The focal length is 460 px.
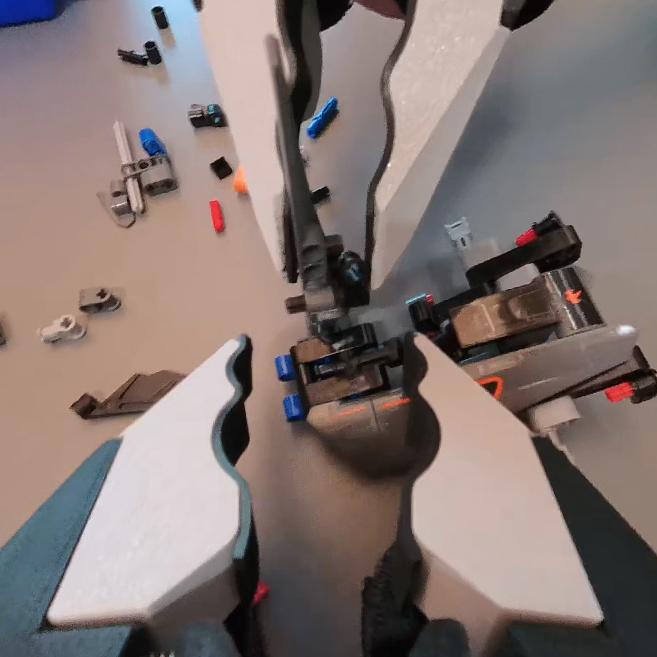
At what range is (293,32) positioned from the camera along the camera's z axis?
0.398 ft

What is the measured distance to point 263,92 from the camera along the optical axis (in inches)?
4.65

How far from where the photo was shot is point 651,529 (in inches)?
5.76

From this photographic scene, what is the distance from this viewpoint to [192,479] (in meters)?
0.079

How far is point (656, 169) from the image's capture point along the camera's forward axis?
0.218 m

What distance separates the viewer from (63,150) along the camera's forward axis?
24.0cm

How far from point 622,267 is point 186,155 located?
20.4cm

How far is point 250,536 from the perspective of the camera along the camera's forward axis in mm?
69

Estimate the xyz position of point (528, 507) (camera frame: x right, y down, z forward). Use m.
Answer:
(0.033, 0.031, 0.073)

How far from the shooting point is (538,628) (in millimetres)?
55

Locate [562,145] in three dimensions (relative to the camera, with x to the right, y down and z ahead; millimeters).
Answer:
(109, -82, 228)

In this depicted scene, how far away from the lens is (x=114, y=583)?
61mm

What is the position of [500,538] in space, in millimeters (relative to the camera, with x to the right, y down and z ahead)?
(27, 33, 68)

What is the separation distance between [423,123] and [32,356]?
172 mm

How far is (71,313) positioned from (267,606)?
0.143 metres
